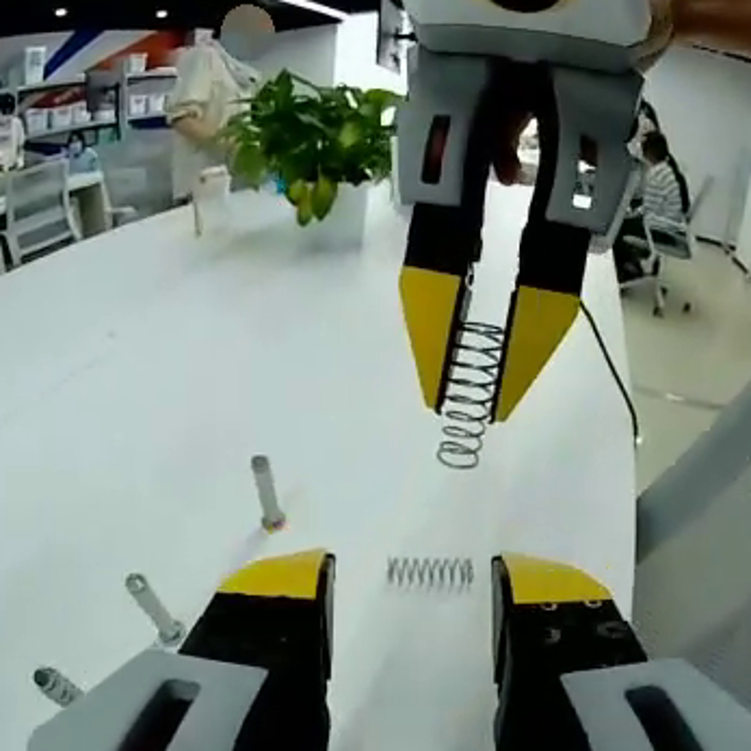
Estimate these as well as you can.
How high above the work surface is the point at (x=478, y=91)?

About 0.259 metres.

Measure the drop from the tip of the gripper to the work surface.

About 0.140 metres.

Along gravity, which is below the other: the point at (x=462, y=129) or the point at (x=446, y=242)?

The point at (x=446, y=242).

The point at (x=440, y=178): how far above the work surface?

About 0.227 metres.

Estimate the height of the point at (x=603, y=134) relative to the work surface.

About 0.249 metres.

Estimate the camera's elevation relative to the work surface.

About 0.246 metres.

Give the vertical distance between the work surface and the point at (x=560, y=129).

About 0.249 metres.

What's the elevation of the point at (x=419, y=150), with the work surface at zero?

About 0.236 metres.

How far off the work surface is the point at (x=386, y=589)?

About 0.000 metres.

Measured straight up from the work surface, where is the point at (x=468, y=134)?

About 0.243 metres.

